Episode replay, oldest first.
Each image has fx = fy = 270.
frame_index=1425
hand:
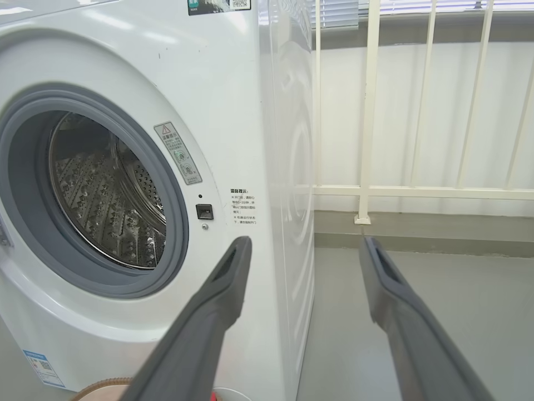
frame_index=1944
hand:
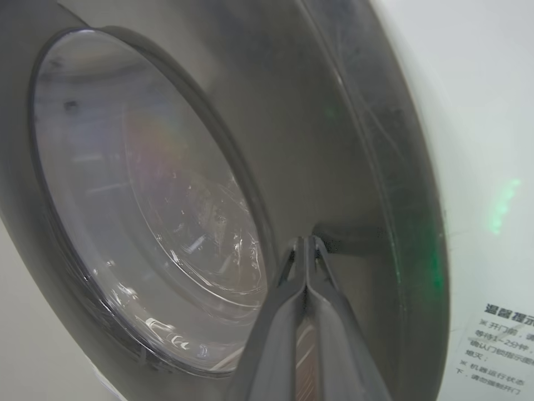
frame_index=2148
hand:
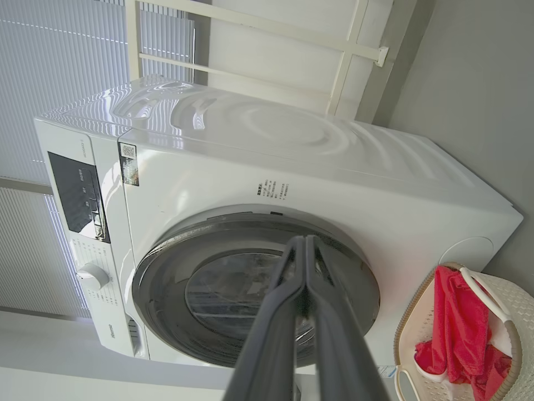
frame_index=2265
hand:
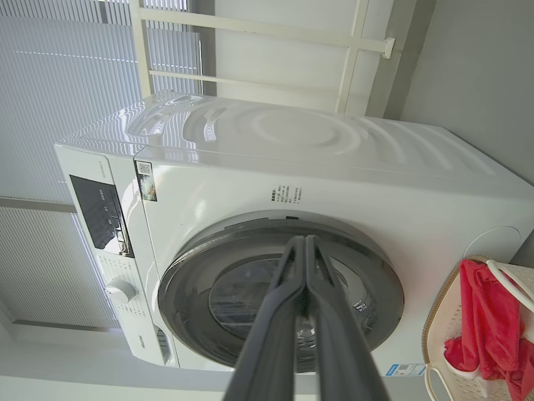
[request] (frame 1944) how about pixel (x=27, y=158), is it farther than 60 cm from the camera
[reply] No
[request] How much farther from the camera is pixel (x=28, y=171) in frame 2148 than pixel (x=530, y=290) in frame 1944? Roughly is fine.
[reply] 139 cm
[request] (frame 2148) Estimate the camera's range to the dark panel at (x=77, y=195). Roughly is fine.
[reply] ~47 cm
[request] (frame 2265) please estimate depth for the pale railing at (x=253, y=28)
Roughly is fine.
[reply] ~102 cm
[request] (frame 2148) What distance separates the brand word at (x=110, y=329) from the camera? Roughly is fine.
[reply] ~68 cm
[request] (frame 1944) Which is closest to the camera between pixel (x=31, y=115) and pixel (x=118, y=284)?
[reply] Pixel (x=31, y=115)
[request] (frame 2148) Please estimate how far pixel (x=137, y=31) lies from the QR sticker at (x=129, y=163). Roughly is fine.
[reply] ~90 cm
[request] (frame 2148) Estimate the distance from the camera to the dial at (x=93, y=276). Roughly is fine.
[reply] ~55 cm
